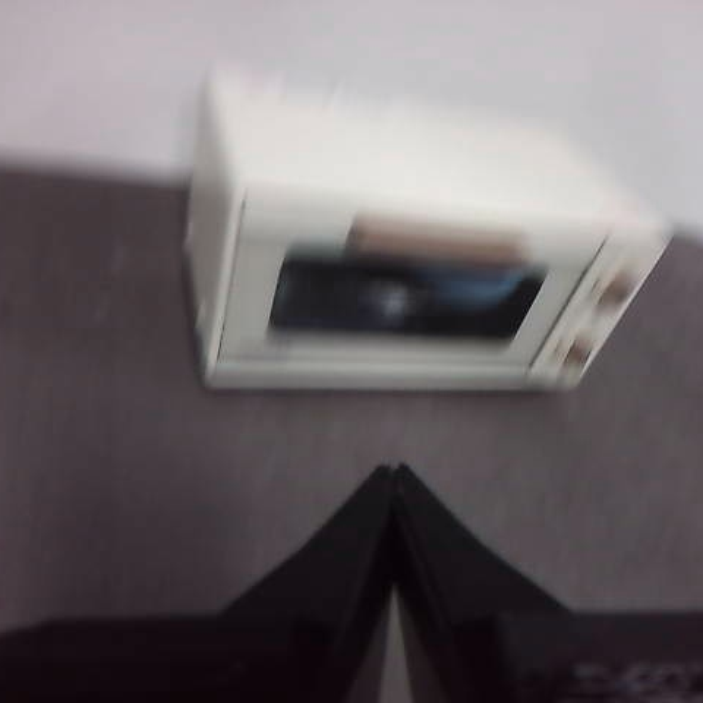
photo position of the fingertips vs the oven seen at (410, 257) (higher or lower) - Lower.
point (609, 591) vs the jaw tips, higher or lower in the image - Lower.
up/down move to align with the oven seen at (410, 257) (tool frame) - Down 3.4 cm.
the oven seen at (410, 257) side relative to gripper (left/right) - Right.
